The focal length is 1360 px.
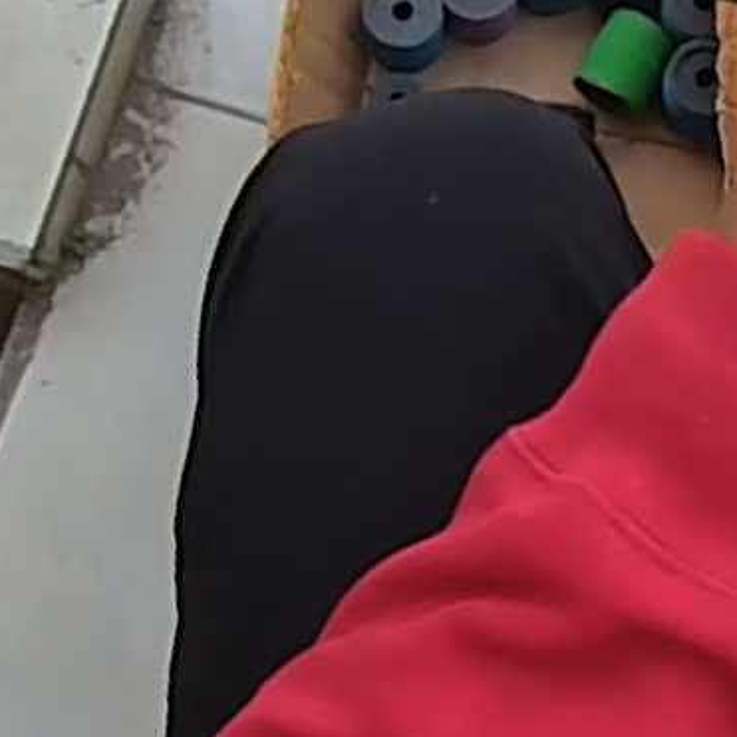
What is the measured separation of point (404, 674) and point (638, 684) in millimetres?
53

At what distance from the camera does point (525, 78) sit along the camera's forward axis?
795mm

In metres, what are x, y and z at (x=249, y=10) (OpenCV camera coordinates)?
(-0.072, -0.218, 0.821)

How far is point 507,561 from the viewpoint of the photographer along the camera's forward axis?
30.9cm

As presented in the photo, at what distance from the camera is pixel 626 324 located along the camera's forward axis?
31.9 cm

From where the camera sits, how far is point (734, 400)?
0.300 meters

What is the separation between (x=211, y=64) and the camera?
0.820m

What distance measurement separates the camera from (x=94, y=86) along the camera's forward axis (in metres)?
0.782

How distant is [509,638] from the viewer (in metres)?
0.304

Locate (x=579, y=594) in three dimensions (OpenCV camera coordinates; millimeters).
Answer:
(46, 48, 294)

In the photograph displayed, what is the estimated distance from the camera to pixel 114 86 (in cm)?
79.8

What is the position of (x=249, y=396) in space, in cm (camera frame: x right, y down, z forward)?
(-3.8, 0.8, 45.1)

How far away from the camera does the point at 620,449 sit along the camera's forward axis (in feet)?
0.994
